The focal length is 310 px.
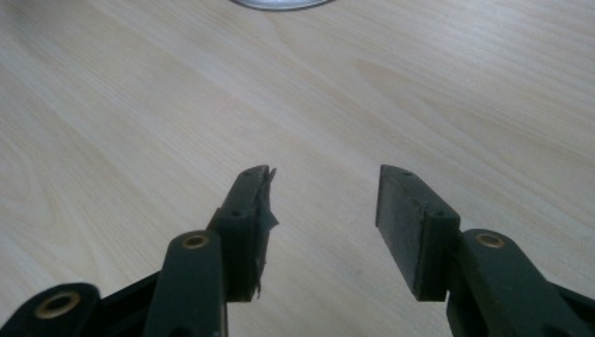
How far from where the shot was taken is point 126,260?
0.163m

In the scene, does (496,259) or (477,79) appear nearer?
(496,259)

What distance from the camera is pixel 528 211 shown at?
140mm

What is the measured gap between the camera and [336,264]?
0.148 metres

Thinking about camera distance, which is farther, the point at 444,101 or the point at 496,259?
the point at 444,101

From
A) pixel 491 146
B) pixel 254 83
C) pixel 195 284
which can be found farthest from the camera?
pixel 254 83

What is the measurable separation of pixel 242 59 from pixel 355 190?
11.6 cm

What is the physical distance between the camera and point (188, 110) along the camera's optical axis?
0.637 ft

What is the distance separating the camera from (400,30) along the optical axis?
0.191m

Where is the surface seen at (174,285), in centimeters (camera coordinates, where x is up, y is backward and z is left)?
(-2.1, -5.4, 2.2)

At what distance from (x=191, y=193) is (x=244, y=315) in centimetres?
7.1

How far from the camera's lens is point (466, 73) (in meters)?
0.171

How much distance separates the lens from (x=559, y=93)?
0.514ft

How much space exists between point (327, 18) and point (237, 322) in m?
0.191

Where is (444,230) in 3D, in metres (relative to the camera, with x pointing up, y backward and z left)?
(-0.014, -0.069, -0.033)

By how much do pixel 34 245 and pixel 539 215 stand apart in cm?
26.5

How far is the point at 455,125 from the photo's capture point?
162mm

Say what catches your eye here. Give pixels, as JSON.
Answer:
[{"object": "tall metal utensil stand", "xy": [281, 3]}]
